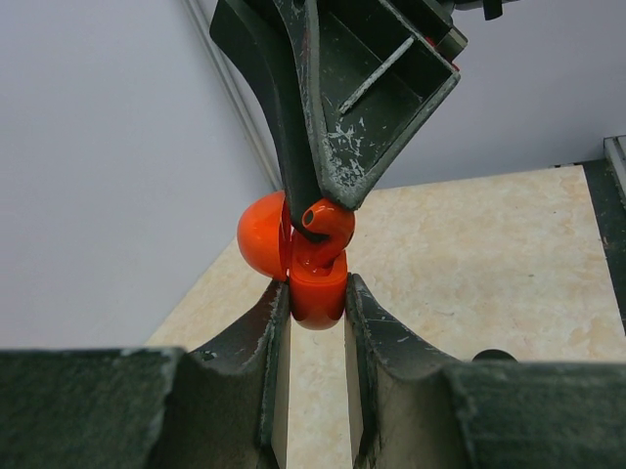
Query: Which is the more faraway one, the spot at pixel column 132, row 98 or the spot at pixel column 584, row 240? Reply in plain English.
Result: That's the spot at pixel column 132, row 98.
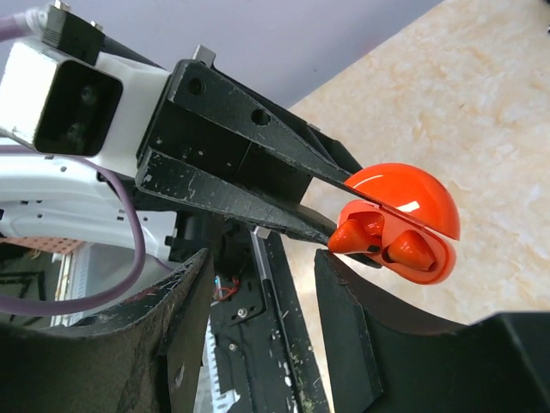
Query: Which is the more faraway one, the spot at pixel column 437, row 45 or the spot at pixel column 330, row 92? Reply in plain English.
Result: That's the spot at pixel column 330, row 92.
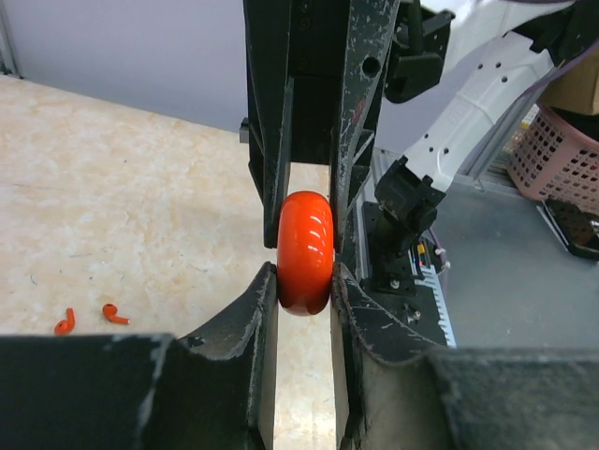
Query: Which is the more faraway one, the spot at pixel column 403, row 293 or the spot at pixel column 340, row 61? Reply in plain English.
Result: That's the spot at pixel column 403, row 293.
